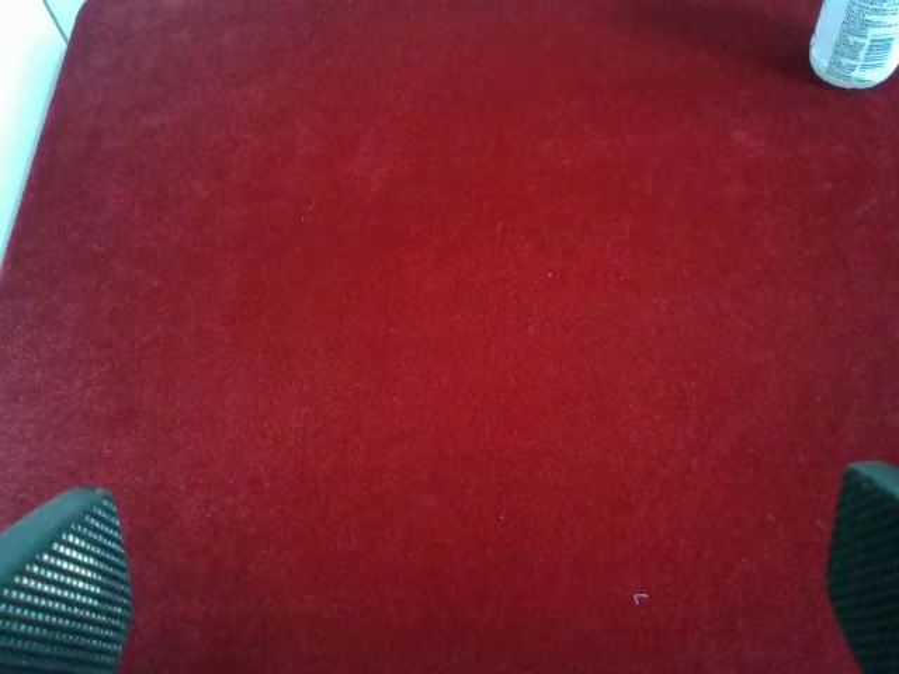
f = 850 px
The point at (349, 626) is 0.0 centimetres above the work surface.
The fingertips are 23.6 centimetres off the work surface.
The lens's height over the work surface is 35.1 centimetres.
